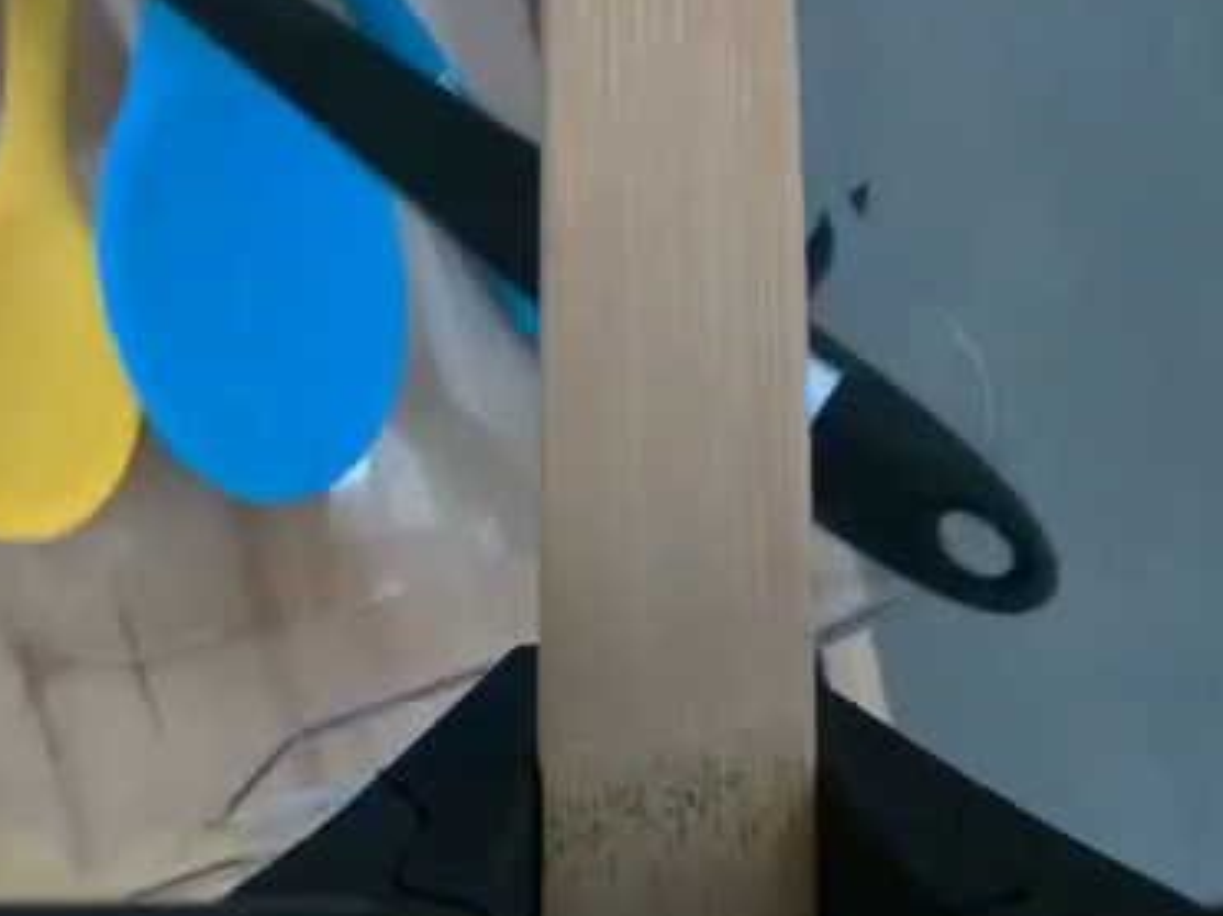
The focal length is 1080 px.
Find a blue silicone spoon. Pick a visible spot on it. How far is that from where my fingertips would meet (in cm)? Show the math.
Where the fingertips would meet: pixel (645, 690), depth: about 10.9 cm
Blue silicone spoon: pixel (252, 255), depth: about 20.0 cm
Forward = object depth - fingertip depth = 20.0 - 10.9 = 9.1 cm
Right of the fingertips: about -6.4 cm
Down from the fingertips: about -6.5 cm
Distance = sqrt(forward^2 + right^2 + down^2) = sqrt(9.1^2 + (-6.4)^2 + (-6.5)^2) = 12.9 cm
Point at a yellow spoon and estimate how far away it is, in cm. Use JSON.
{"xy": [18, 406], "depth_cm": 20.3}
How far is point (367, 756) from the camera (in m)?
0.240
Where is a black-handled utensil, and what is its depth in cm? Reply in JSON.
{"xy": [904, 476], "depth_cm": 14.7}
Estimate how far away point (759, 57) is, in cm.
8.2
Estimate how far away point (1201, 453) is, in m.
1.453
